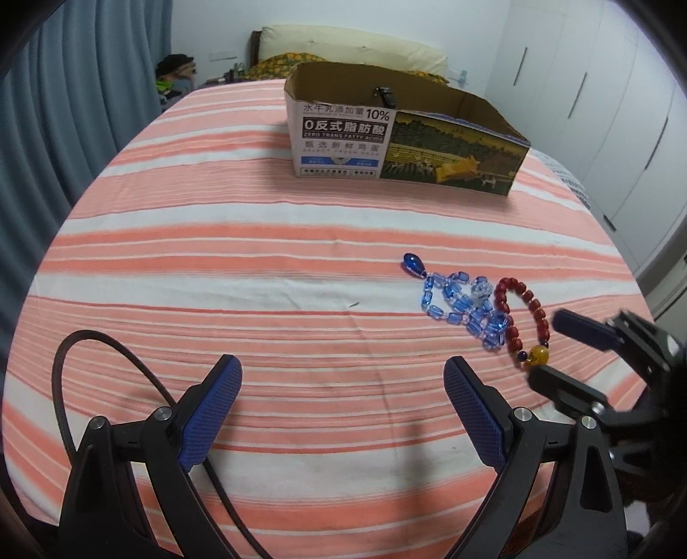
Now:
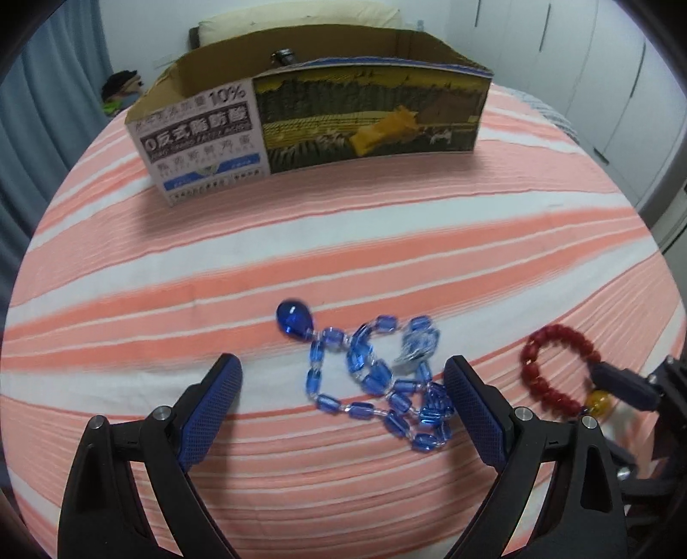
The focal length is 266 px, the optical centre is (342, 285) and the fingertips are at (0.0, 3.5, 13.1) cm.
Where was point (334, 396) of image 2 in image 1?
[440, 307]
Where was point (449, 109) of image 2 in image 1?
[499, 164]
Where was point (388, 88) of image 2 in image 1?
[468, 143]
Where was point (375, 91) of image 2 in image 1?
[460, 143]
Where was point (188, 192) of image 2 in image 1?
[316, 170]
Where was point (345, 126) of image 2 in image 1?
[436, 160]
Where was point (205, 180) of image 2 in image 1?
[333, 166]
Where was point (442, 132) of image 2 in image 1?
[491, 178]
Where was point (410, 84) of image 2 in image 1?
[480, 143]
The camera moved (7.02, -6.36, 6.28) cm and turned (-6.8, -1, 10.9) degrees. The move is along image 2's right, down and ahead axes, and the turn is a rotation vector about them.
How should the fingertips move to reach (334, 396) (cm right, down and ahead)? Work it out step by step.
In image 1: (440, 307)
Lens distortion: small
Without the rotation = (440, 307) rotated by (6.8, 1, -10.9) degrees = (445, 256)
Parallax in y = 256 - 396 = -140 px
Pixels from centre = 256 - 285 = -29 px
Depth = (focal length * move down - pixels from centre * move ahead) / parallax = (266 * (-6.36) - (-29) * 6.28) / (-140) = (-1691.76 - (-182.12)) / (-140) = -1509.64 / (-140) = 10.8 cm
Right of the camera ≈ -0.3 cm
Down from the camera ≈ 4.8 cm
From the fingertips = (right, down, depth) - fingertips = (-0.3, 4.8, 10.8) - (0.0, 3.5, 13.1) = (-0.3, 1.3, -2.3) cm
Between the fingers? maybe
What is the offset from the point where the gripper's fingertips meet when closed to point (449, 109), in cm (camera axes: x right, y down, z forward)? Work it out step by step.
In image 1: (499, 164)
Lens distortion: too large to triangulate
Depth by eye ≈ 16.0 cm
Right of the camera ≈ 8.3 cm
Down from the camera ≈ -13.6 cm
From the fingertips = (right, down, depth) - fingertips = (8.3, -13.6, 16.0) - (0.0, 3.5, 13.1) = (8.3, -17.1, 2.9) cm
Between the fingers? no
